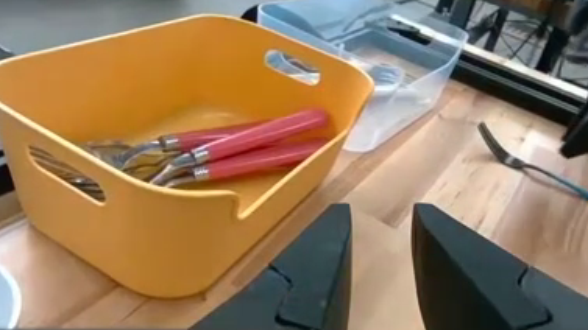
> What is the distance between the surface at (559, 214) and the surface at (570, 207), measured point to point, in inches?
~0.8 in
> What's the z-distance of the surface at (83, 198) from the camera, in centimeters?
~22.6 cm
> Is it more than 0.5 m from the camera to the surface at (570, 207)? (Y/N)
N
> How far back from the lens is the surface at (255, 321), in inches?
~2.4 in
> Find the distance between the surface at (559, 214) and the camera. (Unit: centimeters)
~39.5 cm
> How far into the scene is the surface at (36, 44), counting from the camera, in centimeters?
~241.5 cm
